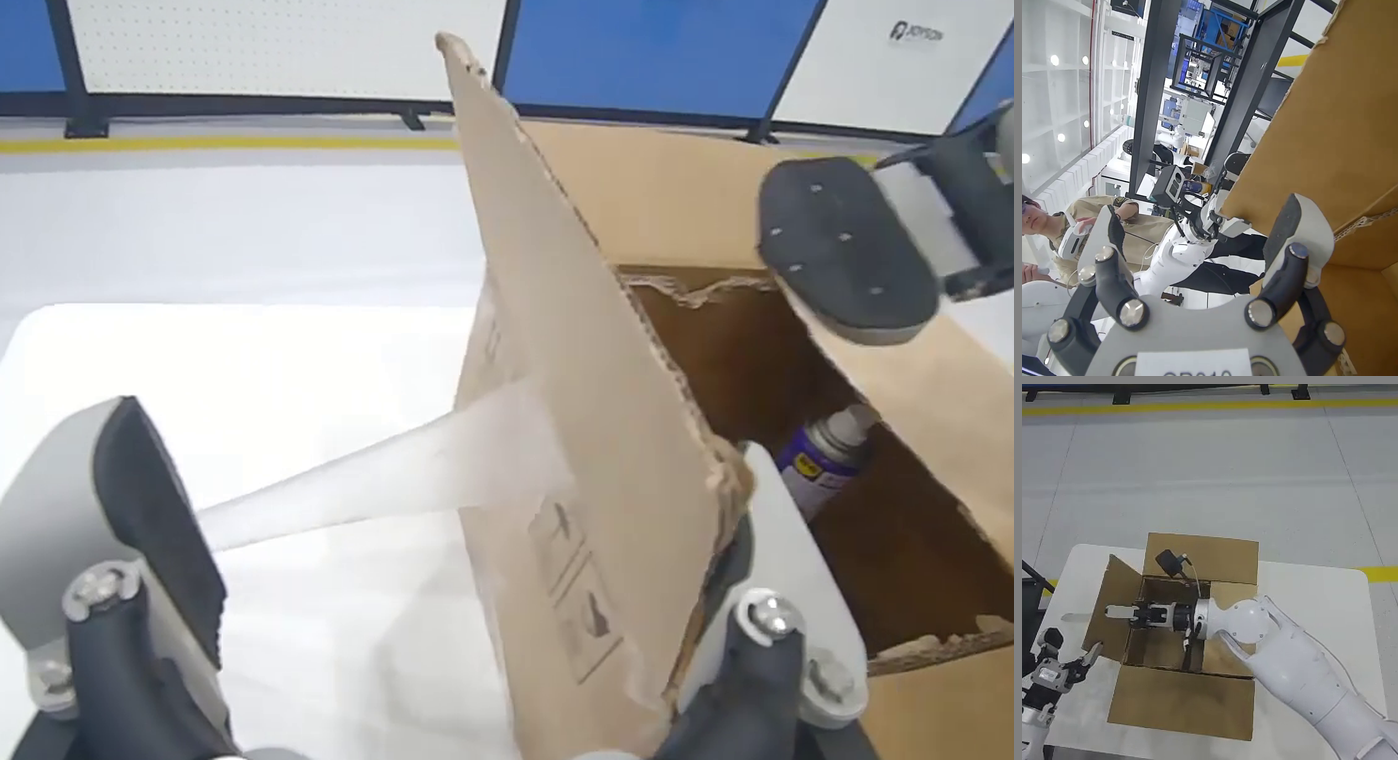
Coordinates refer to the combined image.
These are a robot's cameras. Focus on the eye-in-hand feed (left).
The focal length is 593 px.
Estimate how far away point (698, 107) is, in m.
2.394
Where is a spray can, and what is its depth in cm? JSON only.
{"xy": [822, 458], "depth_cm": 36.1}
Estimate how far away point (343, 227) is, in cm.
176.1
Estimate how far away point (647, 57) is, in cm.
219.6
